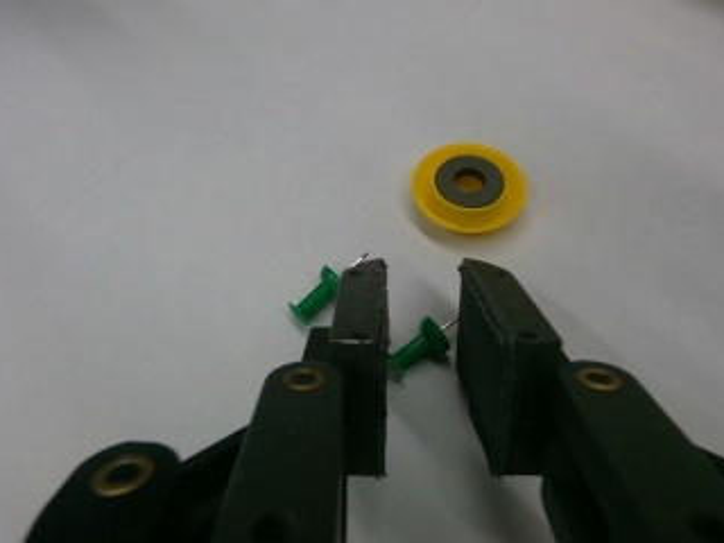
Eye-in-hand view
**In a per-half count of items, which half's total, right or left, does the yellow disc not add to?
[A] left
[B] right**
[A]

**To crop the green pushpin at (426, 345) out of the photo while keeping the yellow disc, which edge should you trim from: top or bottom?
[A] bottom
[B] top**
[A]

